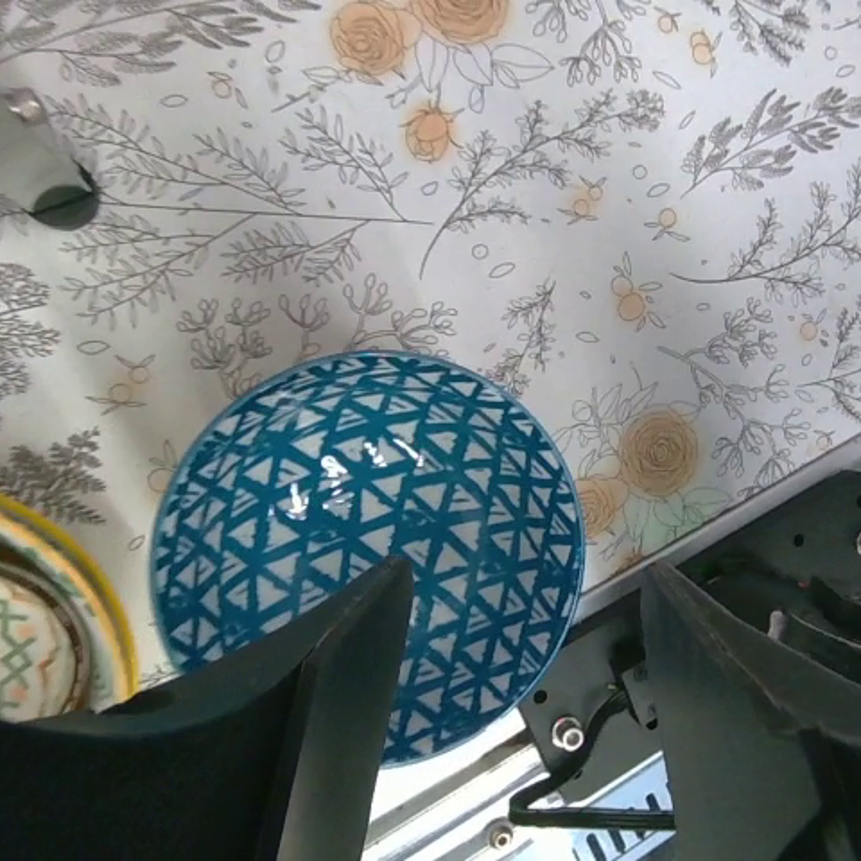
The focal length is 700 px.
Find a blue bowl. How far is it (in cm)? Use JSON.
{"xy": [359, 458], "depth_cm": 22.6}
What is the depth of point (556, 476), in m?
0.210
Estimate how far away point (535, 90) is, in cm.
27.7
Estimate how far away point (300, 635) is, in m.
0.086
